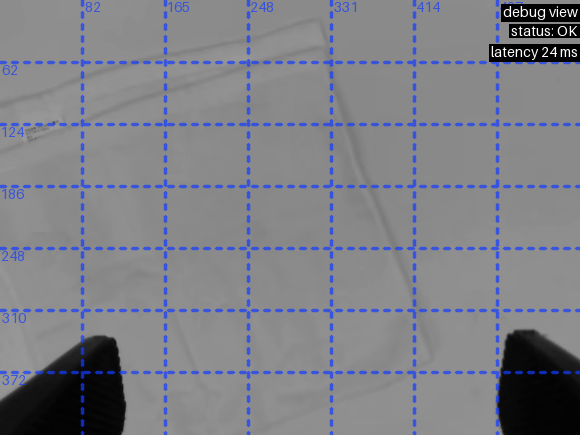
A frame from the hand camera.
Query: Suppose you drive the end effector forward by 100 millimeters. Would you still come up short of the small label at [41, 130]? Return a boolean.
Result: True
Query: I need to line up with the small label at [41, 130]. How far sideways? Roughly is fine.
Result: Left: 165 millimeters.
